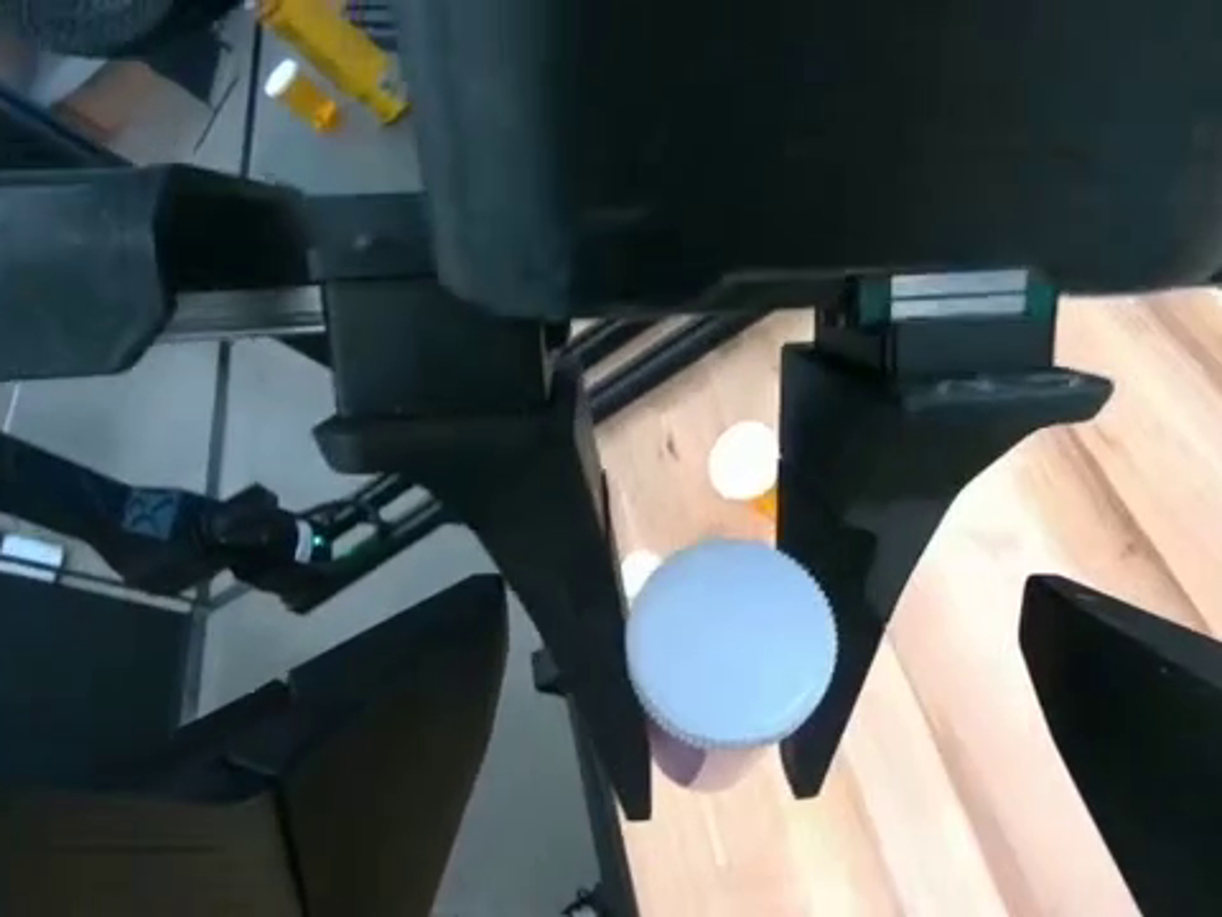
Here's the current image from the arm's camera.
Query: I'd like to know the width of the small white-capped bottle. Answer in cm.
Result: 2.8cm
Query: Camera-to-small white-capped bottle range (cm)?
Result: 10.7cm
